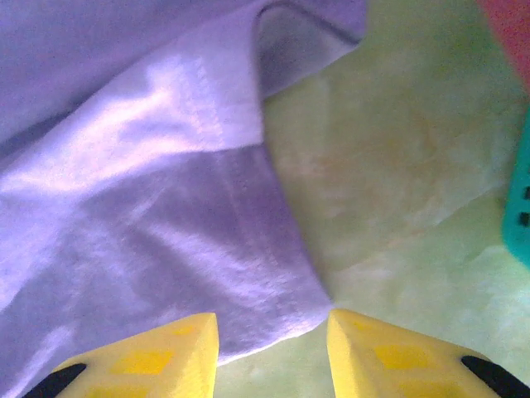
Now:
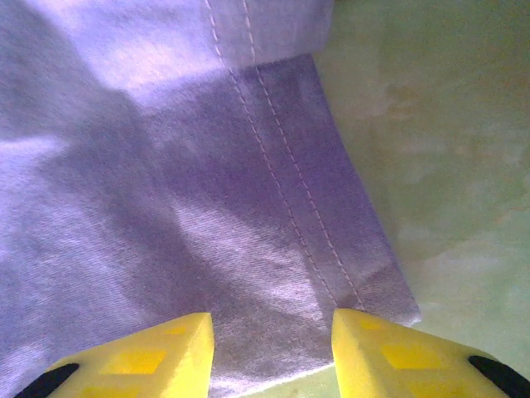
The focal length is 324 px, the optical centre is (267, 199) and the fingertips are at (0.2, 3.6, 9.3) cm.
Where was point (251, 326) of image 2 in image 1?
[220, 315]
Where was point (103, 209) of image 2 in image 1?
[122, 232]
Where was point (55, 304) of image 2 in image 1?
[84, 297]
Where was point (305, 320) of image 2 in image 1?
[257, 312]
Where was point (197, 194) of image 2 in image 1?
[186, 223]
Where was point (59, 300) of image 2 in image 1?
[87, 294]
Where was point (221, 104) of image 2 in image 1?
[204, 166]
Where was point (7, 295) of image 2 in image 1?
[49, 291]
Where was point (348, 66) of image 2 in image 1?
[285, 145]
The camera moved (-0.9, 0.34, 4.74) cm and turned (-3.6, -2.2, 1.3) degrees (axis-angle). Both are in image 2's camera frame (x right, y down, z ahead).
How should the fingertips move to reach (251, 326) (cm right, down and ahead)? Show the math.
Same point in image 1: (220, 315)
Lens distortion: small
Without the rotation = (220, 315) rotated by (3.6, 2.2, -1.3) degrees = (236, 293)
Shift in y = 293 - 326 = -33 px
Pixels from centre = 293 - 199 = 94 px
Depth = (focal length · move down - pixels from centre · move ahead) / shift = (324 · 0.34 - 94 · 4.74) / (-33) = (110.16 - 445.56) / (-33) = -335.4 / (-33) = 10.2 cm
Right of the camera = (x - centre x) · depth / focal length = (251 - 267) · 10.2 / 324 = -0.5 cm
Down from the camera = (y - centre y) · depth / focal length = (326 - 199) · 10.2 / 324 = 4.0 cm
Offset = (right, down, depth) - fingertips = (-0.5, 4.0, 10.2) - (0.2, 3.6, 9.3) = (-0.7, 0.4, 0.9) cm
Would the fingertips close on that exact spot? maybe
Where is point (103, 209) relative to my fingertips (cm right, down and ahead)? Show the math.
Same point in image 1: (122, 232)
Lens distortion: small
Without the rotation = (122, 232) rotated by (3.6, 2.2, -1.3) degrees = (138, 214)
Shift in x = 138 - 103 = 35 px
Pixels from centre = 138 - 267 = -129 px
Depth = (focal length · move right - pixels from centre · move ahead) / shift = (324 · (-0.9) - (-129) · 4.74) / 35 = (-291.6 - (-611.46)) / 35 = 319.86 / 35 = 9.1 cm
Right of the camera = (x - centre x) · depth / focal length = (103 - 267) · 9.1 / 324 = -4.6 cm
Down from the camera = (y - centre y) · depth / focal length = (209 - 199) · 9.1 / 324 = 0.3 cm
Offset = (right, down, depth) - fingertips = (-4.6, 0.3, 9.1) - (0.2, 3.6, 9.3) = (-4.8, -3.3, -0.2) cm
Would the fingertips close on that exact spot? no
